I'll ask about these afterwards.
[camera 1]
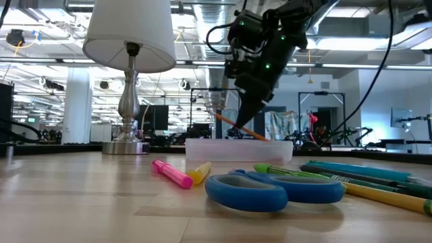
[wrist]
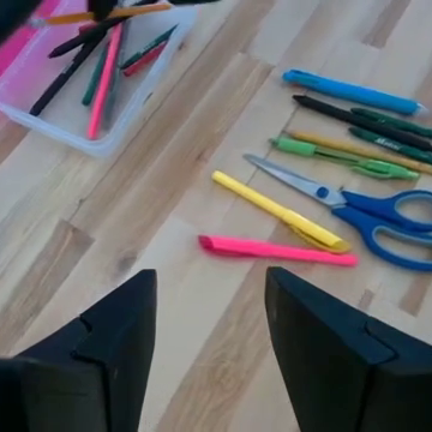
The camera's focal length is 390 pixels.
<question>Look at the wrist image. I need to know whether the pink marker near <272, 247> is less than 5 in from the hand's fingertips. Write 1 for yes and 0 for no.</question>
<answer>0</answer>
